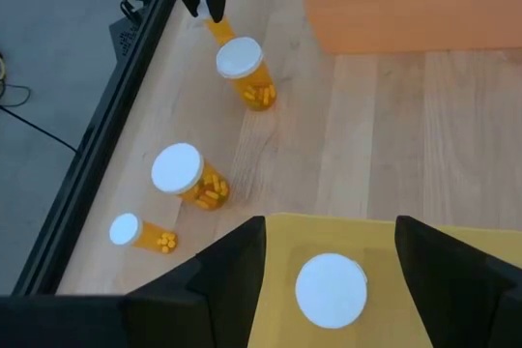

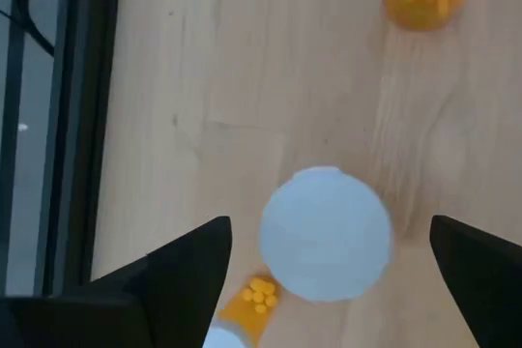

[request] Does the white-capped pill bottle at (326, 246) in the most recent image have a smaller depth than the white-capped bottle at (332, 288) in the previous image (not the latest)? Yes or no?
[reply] yes
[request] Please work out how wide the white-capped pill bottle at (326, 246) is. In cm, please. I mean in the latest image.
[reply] 4.4
